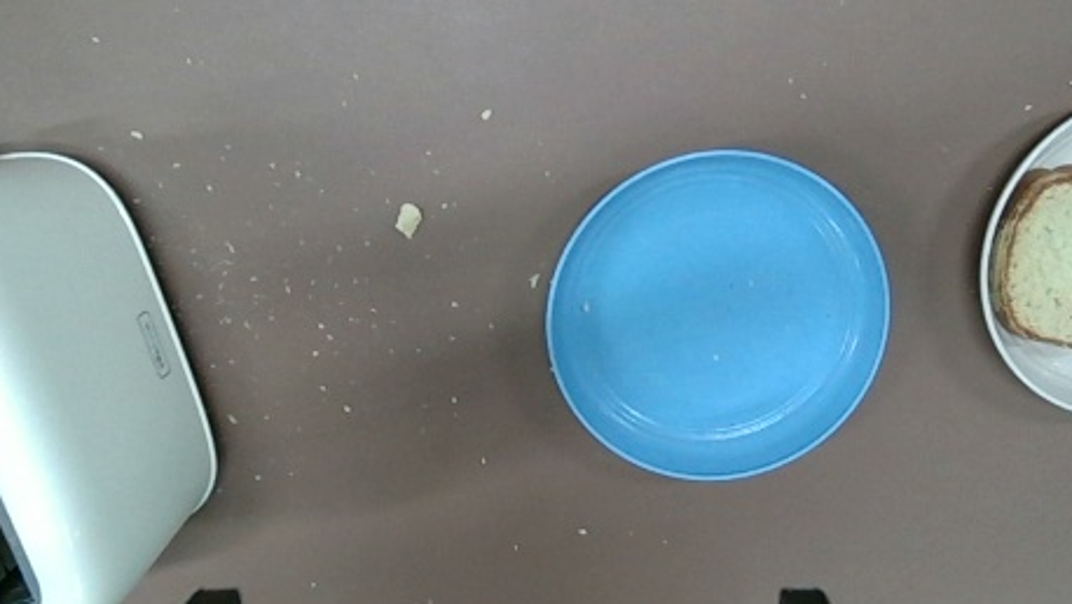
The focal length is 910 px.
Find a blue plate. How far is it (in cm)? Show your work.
Pixel: (717, 300)
Opposite edges: (548, 314), (888, 314)
Size in the image = 888 - 548 = 340 px
Real size ≈ 19.8 cm
Depth = focal length * real size / size in the image = 910 * 19.8 / 340 = 53.0 cm
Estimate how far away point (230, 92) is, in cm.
50.3
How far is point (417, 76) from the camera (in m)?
0.51
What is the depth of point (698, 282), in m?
0.53
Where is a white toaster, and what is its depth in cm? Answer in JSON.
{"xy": [5, 371], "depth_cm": 37.7}
